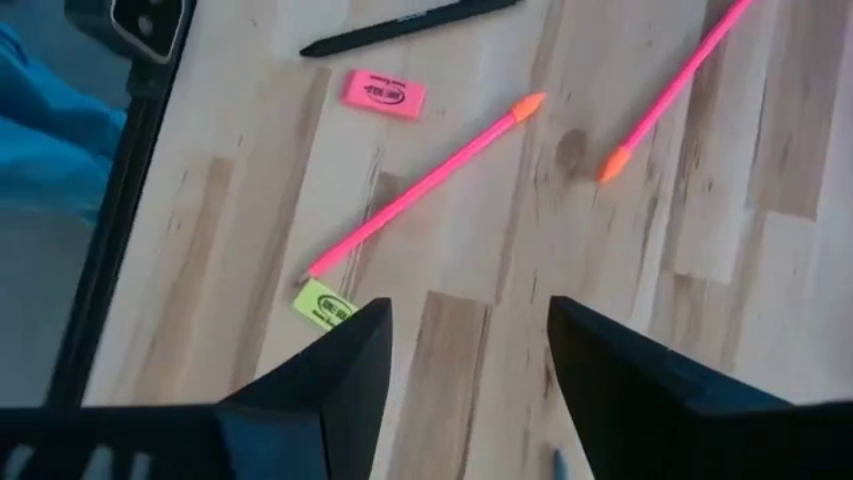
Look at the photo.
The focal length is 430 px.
**Question:** If this image loads line by line from the bottom up, which of the pink rectangular eraser located at (384, 91) or the small yellow-green block eraser located at (323, 306) appears on screen first?
**Answer:** the small yellow-green block eraser

**Question:** After turning the picture upside down, would the small yellow-green block eraser located at (323, 306) end up nearer the top edge than the pink rectangular eraser located at (384, 91)?
**Answer:** yes

